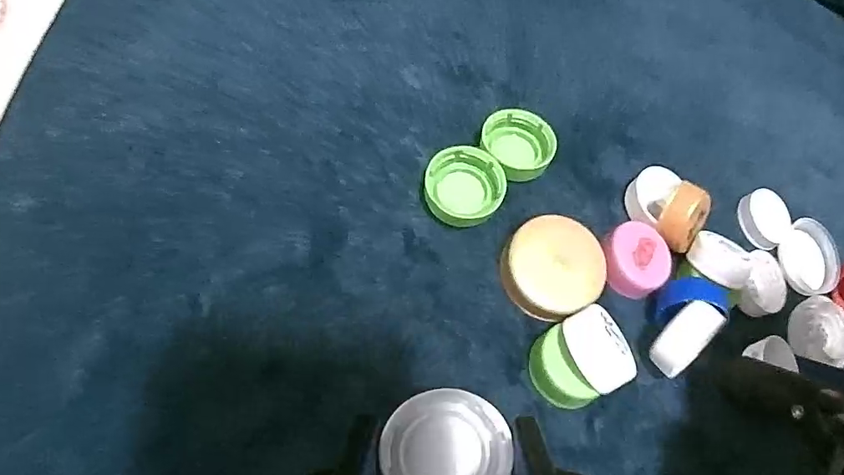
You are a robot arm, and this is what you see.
Which way should the blue cap at (683, 290) slide to reach the nearer side edge of the photo, left or right?
Answer:
right
Which half of the photo would a careless crop have to discard to lose the blue cap at (683, 290), right or left?
Answer:
right
